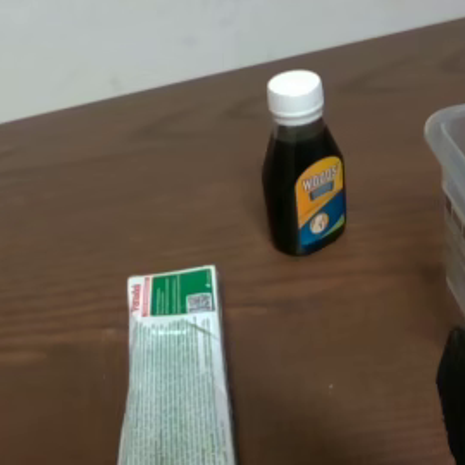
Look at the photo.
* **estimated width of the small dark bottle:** 4.5 centimeters.
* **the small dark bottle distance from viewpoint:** 31.6 centimeters.
